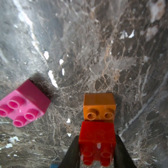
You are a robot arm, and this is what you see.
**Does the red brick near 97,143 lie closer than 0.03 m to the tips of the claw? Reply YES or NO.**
YES

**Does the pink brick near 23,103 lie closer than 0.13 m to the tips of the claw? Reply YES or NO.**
YES

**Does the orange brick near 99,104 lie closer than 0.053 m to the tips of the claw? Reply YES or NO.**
YES

